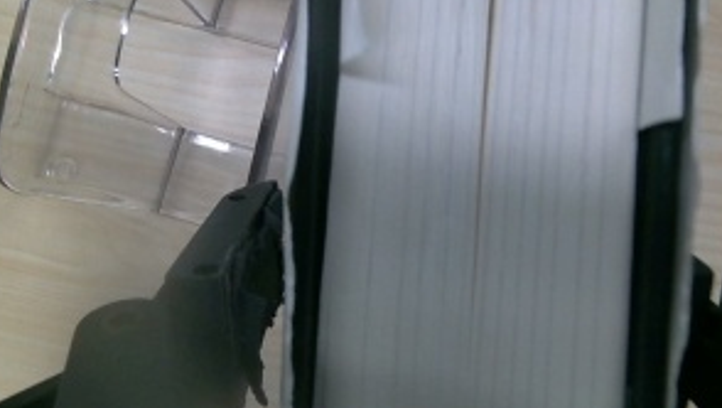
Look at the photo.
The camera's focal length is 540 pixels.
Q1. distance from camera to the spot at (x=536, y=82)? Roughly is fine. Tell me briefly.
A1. That's 7cm.

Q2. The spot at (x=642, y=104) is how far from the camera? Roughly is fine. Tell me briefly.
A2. 7cm or so.

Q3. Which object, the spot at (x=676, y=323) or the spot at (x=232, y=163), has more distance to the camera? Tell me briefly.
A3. Probably the spot at (x=232, y=163).

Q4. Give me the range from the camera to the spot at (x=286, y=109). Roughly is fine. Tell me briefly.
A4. That's 28cm.

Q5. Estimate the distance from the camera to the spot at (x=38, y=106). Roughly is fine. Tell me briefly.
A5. Approximately 29cm.

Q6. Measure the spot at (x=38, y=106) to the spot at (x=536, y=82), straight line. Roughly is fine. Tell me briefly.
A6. It comes to 30cm.

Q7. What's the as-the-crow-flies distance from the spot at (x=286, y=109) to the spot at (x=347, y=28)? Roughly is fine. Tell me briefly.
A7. It comes to 21cm.

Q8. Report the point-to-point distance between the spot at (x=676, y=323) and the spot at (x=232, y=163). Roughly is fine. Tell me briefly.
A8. About 24cm apart.

